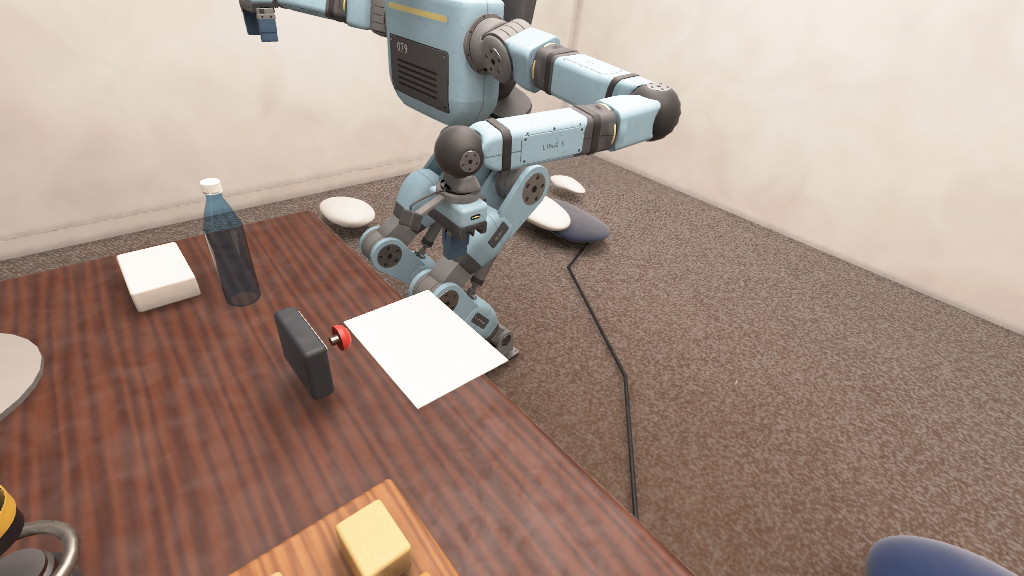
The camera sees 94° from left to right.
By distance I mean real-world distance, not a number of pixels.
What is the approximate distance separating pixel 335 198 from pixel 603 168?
212.3 centimetres

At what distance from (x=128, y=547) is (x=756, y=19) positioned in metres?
3.516

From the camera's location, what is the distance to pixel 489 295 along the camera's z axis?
2313 mm

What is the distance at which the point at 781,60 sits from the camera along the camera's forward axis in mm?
2814

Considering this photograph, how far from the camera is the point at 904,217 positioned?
8.577 ft

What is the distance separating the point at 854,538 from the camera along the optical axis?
145.0 centimetres

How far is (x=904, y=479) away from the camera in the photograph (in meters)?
1.640

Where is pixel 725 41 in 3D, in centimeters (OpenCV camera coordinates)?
(133.6, -154.2, 301.1)

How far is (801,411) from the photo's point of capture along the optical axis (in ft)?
6.099

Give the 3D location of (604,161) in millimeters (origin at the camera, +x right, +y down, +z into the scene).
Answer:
(766, -1048, 3987)

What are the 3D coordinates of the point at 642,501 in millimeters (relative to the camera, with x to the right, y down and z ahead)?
(405, 662, 1493)

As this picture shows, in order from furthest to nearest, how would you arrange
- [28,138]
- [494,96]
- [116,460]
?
[28,138] → [494,96] → [116,460]

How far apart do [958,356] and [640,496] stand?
184.0 centimetres

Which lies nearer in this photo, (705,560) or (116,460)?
(116,460)

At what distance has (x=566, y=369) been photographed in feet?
6.372

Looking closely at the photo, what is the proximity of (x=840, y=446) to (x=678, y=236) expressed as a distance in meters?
1.542

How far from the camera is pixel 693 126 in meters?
3.346

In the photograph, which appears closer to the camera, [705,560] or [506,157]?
[506,157]

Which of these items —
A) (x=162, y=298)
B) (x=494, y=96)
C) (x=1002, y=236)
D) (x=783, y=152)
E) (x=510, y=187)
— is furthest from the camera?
(x=783, y=152)

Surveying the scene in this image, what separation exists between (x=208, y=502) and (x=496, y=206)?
117.1 centimetres

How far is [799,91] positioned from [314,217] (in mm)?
2822

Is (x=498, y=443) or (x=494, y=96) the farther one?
(x=494, y=96)

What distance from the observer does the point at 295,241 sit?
3.970 feet
